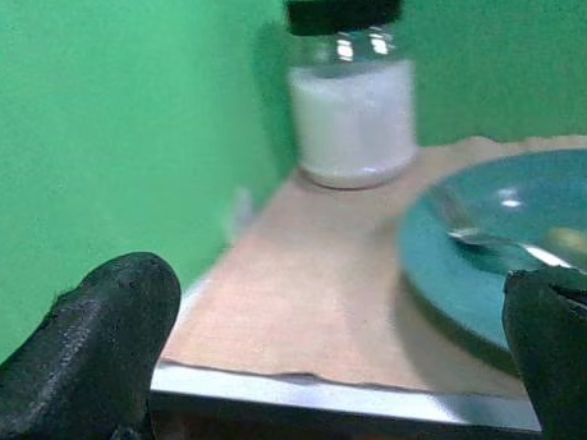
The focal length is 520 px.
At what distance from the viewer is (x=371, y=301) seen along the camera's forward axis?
0.994 ft

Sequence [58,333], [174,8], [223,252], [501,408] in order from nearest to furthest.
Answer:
[58,333] < [501,408] < [174,8] < [223,252]

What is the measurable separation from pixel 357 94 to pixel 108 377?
14.39 inches

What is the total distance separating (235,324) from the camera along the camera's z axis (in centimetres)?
30.5

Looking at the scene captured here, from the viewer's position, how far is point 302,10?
0.39m

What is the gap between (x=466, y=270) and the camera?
0.30 m

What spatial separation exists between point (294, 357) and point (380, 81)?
0.770ft

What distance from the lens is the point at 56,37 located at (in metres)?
0.24

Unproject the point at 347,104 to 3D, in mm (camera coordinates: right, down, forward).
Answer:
(42, -89, 410)

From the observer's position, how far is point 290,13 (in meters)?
0.40

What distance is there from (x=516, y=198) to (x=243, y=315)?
0.647ft

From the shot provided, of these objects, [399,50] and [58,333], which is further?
[399,50]

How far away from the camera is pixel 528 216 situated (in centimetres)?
34.0

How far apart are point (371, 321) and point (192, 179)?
0.15 metres

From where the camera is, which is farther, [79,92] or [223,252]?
[223,252]

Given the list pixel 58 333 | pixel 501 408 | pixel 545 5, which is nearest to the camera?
pixel 58 333

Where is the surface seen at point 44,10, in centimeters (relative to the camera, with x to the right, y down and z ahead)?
(-11.2, -9.3, 23.7)

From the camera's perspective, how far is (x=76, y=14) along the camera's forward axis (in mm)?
253

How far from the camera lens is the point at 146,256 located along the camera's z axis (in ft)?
0.31

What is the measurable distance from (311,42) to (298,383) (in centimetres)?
25.9

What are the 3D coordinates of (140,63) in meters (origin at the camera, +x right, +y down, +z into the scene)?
(-0.086, -0.087, 0.295)

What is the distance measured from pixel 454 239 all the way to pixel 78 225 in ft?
0.70

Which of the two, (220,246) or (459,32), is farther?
(459,32)
